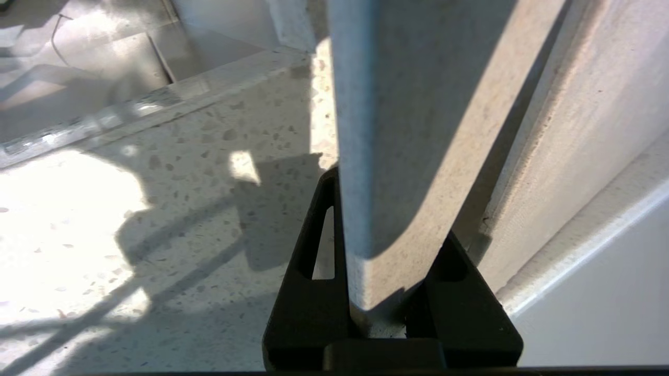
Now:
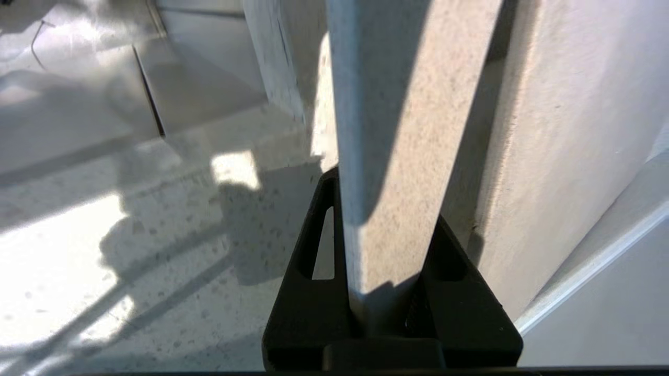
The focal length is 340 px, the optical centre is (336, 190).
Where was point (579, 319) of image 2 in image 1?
[616, 270]
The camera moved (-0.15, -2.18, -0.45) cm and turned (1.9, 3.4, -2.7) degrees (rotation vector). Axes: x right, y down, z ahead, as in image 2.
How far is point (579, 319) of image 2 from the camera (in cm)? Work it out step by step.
In image 1: (616, 270)
Lens distortion: small
With the camera's turn undone = (616, 270) rotated by (-1.9, -3.4, 2.7) degrees = (582, 290)
Disparity in y = 290 - 319 = -29 px
Pixels from centre = 290 - 190 = 100 px
Depth = (focal length * move down - pixels from centre * move ahead) / disparity = (340 * (-2.18) - 100 * (-0.45)) / (-29) = (-741.2 - (-45)) / (-29) = -696.2 / (-29) = 24.0 cm
